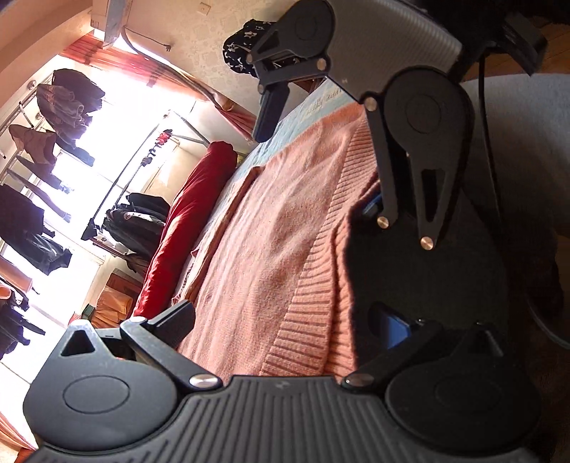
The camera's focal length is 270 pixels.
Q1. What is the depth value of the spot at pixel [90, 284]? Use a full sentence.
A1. From where the picture was taken, the spot at pixel [90, 284] is about 205.4 cm away.

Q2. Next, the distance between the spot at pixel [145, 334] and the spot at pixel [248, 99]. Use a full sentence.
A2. The actual distance between the spot at pixel [145, 334] and the spot at pixel [248, 99] is close to 211.3 cm.

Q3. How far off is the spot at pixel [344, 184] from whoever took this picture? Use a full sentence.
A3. In this image, the depth of the spot at pixel [344, 184] is roughly 22.8 cm.

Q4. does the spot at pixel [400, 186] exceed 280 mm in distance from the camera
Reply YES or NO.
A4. NO.

